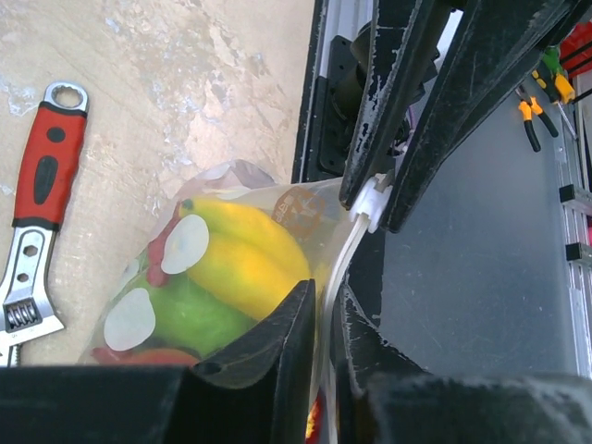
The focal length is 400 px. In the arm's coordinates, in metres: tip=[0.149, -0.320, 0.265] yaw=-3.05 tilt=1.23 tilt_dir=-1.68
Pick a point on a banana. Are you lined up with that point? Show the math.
Banana: at (248, 281)
Where the gripper would land if lowered vertically: (196, 330)
Offset right in the picture ≈ -0.016 m (measured parallel to the ground, though from here the point appears right of the landing spot)
Offset up in the picture ≈ 0.009 m
Picture right, in the arm's axes = (cos(yaw), sin(yaw)) = (cos(-3.05), sin(-3.05)) = (-0.996, -0.091)
Picture up, in the arm's axes = (-sin(yaw), cos(yaw)) = (0.091, -0.996)
Move = offset right × picture right + offset up × picture up = -0.016 × (-0.996, -0.091) + 0.009 × (0.091, -0.996) = (0.017, -0.008) m
Target = tip + move = (0.149, -0.320) + (0.017, -0.008) = (0.166, -0.328) m
Distance to move = √(0.017² + (-0.008)²) = 0.019 m
Lined up (within 0.02 m)? 0.019 < 0.02, so yes
